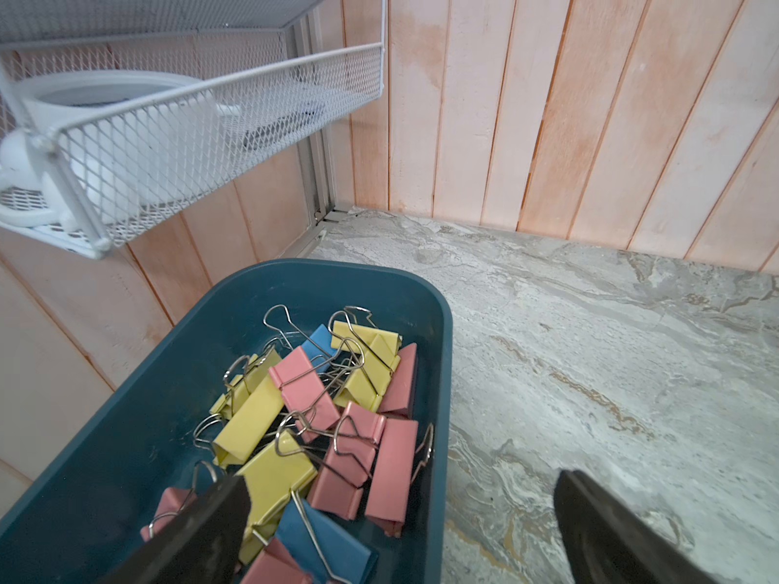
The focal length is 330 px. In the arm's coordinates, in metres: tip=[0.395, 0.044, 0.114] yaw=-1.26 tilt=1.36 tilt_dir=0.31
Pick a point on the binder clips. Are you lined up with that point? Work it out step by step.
Binder clips: at (295, 390)
Spot straight below the gripper: below the image
Gap right in the image ~ -0.067 m
Gap up in the image ~ 0.086 m
Image right, in the arm's axes = (cos(yaw), sin(yaw)) = (cos(-1.26), sin(-1.26)) = (0.306, -0.952)
Image up, in the arm's axes = (-sin(yaw), cos(yaw)) = (0.952, 0.306)
Move = gap right * image right + gap up * image up = -0.067 * (0.306, -0.952) + 0.086 * (0.952, 0.306) = (0.061, 0.090) m
New position = tip + move = (0.395, 0.044) + (0.061, 0.090) = (0.456, 0.134) m
Distance to move = sqrt(0.061**2 + 0.090**2) = 0.109 m
Lined up (within 0.02 m)? 0.109 >= 0.02, so no
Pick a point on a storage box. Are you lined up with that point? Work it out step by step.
Storage box: at (93, 480)
Spot straight below the gripper: below the image
Gap right in the image ~ -0.145 m
Gap up in the image ~ 0.027 m
Image right, in the arm's axes = (cos(yaw), sin(yaw)) = (cos(-1.26), sin(-1.26)) = (0.306, -0.952)
Image up, in the arm's axes = (-sin(yaw), cos(yaw)) = (0.952, 0.306)
Move = gap right * image right + gap up * image up = -0.145 * (0.306, -0.952) + 0.027 * (0.952, 0.306) = (-0.019, 0.146) m
New position = tip + move = (0.395, 0.044) + (-0.019, 0.146) = (0.376, 0.190) m
Distance to move = sqrt((-0.019)**2 + 0.146**2) = 0.147 m
Lined up (within 0.02 m)? 0.147 >= 0.02, so no
